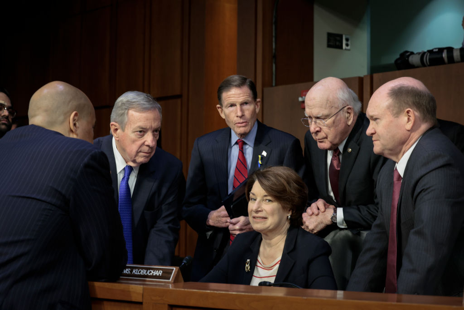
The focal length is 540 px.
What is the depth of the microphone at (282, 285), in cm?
203.3
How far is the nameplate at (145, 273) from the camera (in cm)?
172.4
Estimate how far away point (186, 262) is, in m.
1.884
